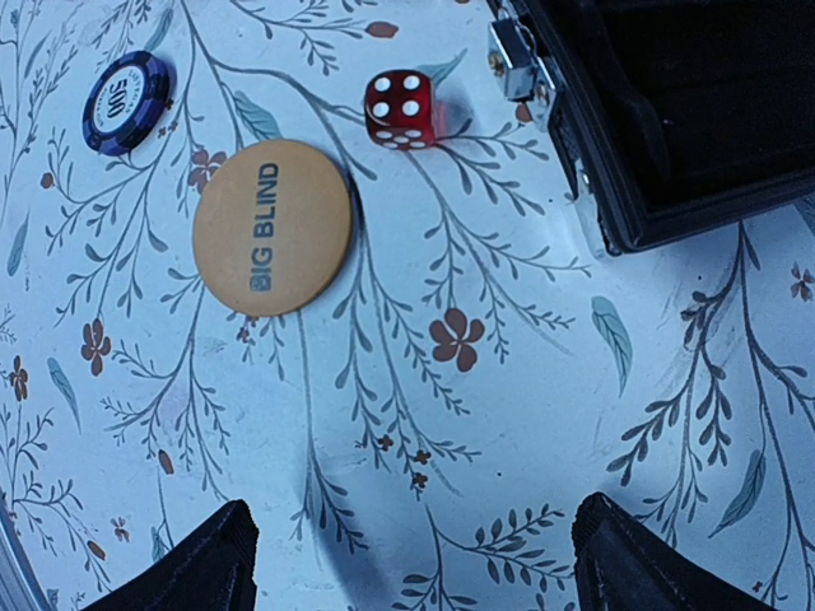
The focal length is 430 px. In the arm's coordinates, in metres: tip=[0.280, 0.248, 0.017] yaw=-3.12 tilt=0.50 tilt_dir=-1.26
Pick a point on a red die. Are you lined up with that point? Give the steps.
Red die: pixel (397, 94)
Going straight down, the gripper lands at: (422, 505)
Gap right in the image ≈ -0.001 m
Gap up in the image ≈ 0.100 m
Image right, in the arm's axes = (cos(yaw), sin(yaw)) = (cos(-3.12), sin(-3.12)) = (-1.000, -0.022)
Image up, in the arm's axes = (-sin(yaw), cos(yaw)) = (0.022, -1.000)
Move = gap right × image right + gap up × image up = -0.001 × (-1.000, -0.022) + 0.100 × (0.022, -1.000) = (0.003, -0.100) m
Goal = tip + move = (0.280, 0.248) + (0.003, -0.100) = (0.283, 0.148) m
Distance to move = √(0.003² + (-0.100)²) = 0.100 m
Lined up (within 0.02 m)? 0.100 ≥ 0.02, so no
